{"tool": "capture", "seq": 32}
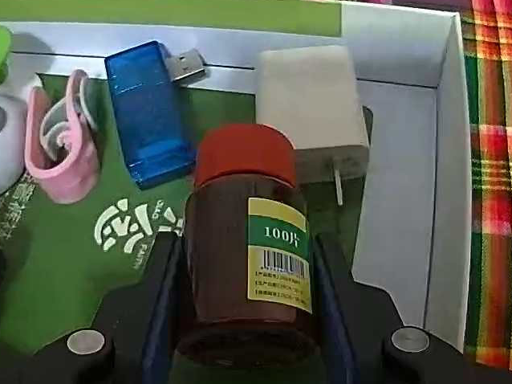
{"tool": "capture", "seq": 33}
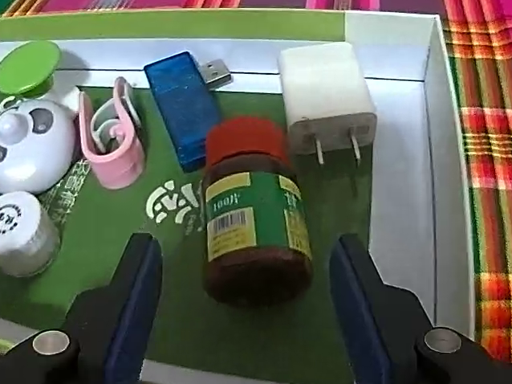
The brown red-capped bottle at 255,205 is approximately 29 millimeters in width.
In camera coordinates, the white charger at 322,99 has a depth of 176 millimeters.
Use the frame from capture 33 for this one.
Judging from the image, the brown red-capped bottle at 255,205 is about 61 millimeters long.
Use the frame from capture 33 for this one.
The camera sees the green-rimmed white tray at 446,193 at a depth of 146 millimeters.
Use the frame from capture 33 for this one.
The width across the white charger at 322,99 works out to 32 millimeters.
